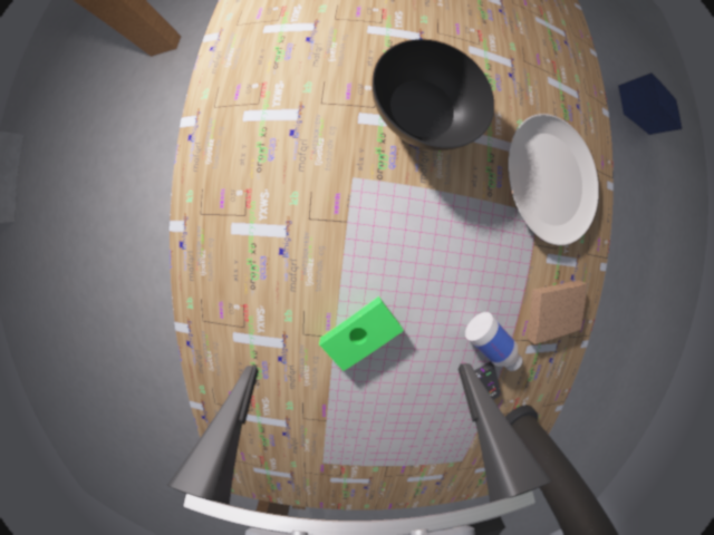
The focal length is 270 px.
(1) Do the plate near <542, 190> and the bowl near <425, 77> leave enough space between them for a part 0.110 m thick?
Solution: No
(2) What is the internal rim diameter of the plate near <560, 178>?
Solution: 0.207 m
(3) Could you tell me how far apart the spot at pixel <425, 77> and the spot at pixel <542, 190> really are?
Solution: 0.244 m
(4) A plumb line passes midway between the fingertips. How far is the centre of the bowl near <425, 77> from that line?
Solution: 0.247 m
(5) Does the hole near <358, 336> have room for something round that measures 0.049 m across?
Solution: No
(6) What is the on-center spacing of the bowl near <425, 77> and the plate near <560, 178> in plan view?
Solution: 0.237 m
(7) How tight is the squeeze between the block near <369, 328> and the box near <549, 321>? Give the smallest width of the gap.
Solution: 0.224 m
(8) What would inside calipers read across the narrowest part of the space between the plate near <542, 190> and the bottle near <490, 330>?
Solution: 0.137 m
